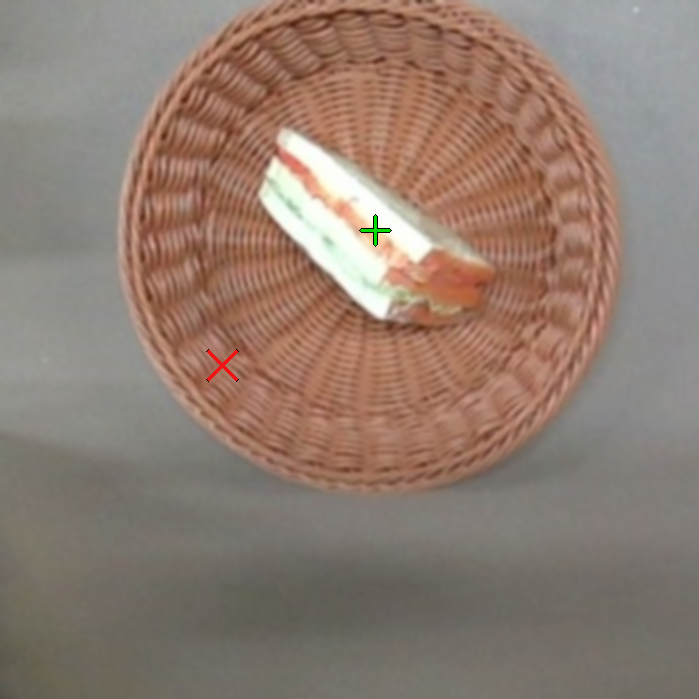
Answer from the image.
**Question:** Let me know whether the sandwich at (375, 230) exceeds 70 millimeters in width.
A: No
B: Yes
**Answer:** A

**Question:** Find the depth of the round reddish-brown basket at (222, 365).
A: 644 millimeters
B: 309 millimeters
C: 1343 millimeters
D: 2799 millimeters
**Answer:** A

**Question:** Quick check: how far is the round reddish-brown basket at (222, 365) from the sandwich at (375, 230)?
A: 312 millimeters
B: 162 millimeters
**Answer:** B

